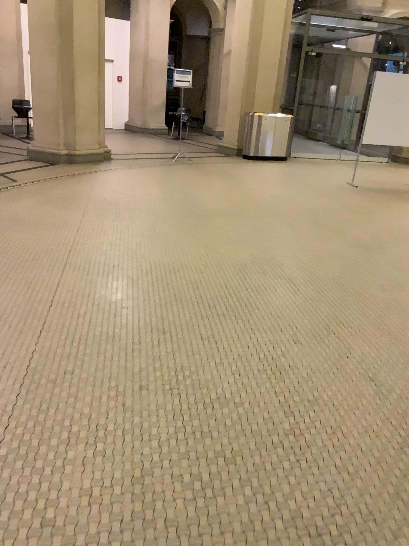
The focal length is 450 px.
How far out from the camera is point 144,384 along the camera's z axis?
2375 mm

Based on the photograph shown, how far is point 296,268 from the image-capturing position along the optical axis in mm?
4121

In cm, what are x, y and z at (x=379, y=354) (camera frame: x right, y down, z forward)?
(110, 55, 284)

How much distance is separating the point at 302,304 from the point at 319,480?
1685mm

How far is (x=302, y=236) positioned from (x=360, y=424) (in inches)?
118

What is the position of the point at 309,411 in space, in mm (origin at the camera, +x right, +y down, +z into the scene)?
(528, 725, 2271)

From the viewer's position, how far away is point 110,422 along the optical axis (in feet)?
6.82

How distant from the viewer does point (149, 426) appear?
2.08 m

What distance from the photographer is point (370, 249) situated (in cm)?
478

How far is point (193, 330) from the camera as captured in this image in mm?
2949

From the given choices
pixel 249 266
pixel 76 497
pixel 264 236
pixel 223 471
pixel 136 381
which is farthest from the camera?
pixel 264 236

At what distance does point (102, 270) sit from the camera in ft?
12.2

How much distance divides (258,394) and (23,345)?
1366mm

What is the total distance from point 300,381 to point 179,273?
5.32 feet

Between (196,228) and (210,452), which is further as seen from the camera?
(196,228)

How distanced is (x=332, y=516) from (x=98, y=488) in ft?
2.95

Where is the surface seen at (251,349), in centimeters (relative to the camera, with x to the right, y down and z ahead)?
(29, 51, 278)

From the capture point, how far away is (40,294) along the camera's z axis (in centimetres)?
324

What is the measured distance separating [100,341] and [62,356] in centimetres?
25

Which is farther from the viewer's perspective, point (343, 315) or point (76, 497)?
point (343, 315)

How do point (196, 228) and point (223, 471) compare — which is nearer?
point (223, 471)

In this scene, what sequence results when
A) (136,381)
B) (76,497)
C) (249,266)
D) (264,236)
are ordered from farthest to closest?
(264,236) → (249,266) → (136,381) → (76,497)

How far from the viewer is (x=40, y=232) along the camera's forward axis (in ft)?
14.7
